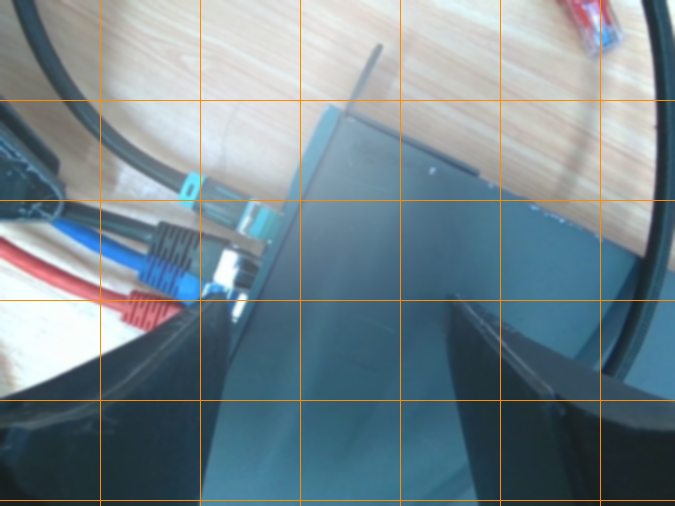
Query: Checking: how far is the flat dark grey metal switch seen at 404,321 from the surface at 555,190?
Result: They're about 3.3 in apart.
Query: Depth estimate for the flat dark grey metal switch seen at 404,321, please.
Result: Somewhere near 6.0 in.
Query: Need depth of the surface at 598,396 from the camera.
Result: It's about 3.1 in away.
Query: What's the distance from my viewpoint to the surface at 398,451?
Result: 6.3 in, roughly.
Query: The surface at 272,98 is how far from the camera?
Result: It's 7.2 in away.
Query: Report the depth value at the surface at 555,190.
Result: It's 7.5 in away.
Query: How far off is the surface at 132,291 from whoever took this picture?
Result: That's 7.0 in.
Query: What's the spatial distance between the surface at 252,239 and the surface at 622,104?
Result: Looks like 5.5 in.
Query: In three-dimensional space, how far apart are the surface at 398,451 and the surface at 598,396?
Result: 3.6 in
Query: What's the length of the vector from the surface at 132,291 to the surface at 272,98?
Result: Looks like 3.1 in.
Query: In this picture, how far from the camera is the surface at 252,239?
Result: Roughly 7.4 in.
